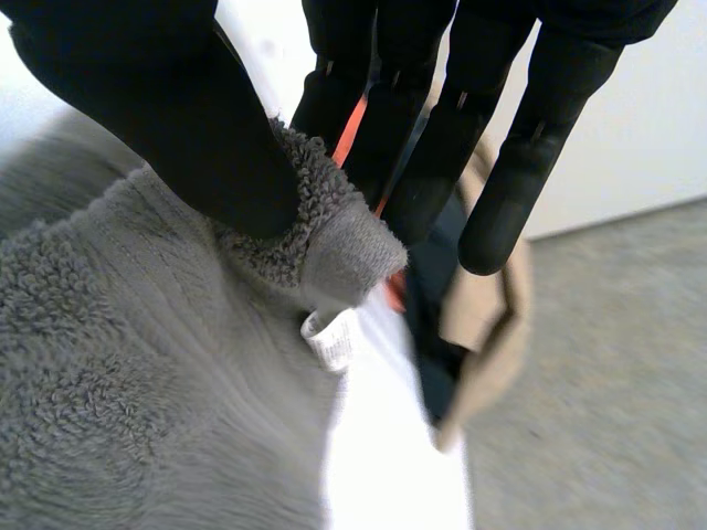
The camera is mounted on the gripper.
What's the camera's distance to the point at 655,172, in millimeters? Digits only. 701
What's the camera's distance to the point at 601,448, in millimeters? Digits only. 564
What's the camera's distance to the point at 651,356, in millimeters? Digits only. 610
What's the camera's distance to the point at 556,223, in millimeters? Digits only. 798
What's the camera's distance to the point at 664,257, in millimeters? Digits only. 696
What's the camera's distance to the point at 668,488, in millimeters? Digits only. 509
